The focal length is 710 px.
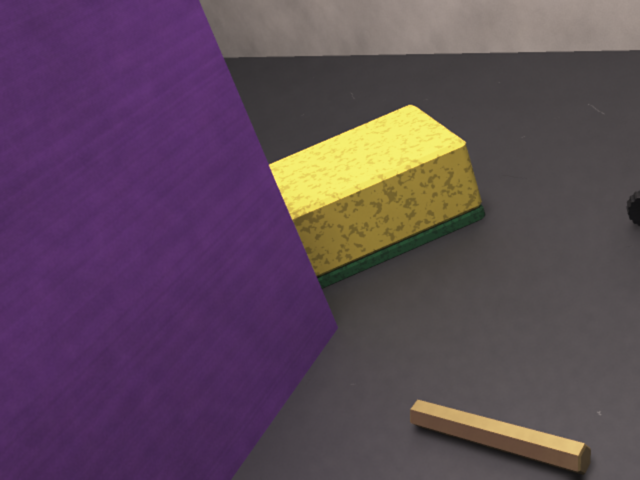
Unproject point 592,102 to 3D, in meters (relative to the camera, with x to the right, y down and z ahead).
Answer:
(0.149, -0.075, 0.388)

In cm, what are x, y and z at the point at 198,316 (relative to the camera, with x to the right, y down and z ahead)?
(-3.9, 2.4, 22.7)

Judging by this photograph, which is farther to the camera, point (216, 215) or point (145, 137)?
point (216, 215)

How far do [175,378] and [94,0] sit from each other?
112 millimetres

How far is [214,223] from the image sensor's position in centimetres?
23.4

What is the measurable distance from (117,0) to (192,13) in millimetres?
30

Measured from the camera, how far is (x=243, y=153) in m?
0.246

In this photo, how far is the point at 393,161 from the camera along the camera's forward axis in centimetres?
31.3

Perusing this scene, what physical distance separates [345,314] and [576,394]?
0.106 metres

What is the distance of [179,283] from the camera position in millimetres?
221

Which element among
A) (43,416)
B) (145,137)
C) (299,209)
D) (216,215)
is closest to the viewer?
(43,416)

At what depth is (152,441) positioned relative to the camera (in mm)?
211

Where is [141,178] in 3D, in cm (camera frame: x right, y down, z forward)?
(-5.2, -1.8, 20.9)

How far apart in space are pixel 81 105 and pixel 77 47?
16 mm

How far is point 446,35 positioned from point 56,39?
1.495 ft

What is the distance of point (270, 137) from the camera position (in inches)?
20.88

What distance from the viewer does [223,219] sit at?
0.778 feet

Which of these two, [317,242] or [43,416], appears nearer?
[43,416]

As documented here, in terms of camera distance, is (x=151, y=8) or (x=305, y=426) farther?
(x=305, y=426)

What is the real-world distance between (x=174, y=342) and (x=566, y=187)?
195mm

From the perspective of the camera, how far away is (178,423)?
0.719 ft

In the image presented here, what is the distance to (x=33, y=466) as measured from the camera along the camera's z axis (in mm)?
179

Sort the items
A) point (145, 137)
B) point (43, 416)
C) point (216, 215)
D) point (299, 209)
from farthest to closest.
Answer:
point (299, 209) → point (216, 215) → point (145, 137) → point (43, 416)
